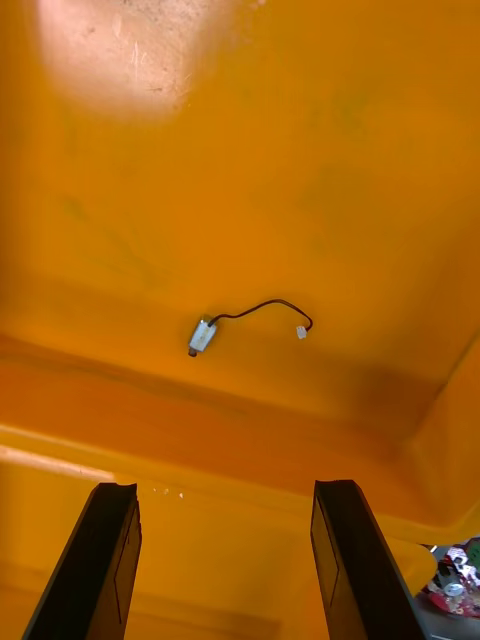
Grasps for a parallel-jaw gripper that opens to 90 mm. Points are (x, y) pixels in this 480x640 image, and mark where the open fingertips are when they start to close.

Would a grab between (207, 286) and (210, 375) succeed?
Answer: No

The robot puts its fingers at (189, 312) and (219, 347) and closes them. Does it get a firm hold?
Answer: Yes

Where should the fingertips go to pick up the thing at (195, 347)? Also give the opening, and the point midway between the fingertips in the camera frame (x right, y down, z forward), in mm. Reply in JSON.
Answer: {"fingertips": [[180, 317], [226, 343]], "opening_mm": 34, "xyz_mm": [-17, 13, 246]}

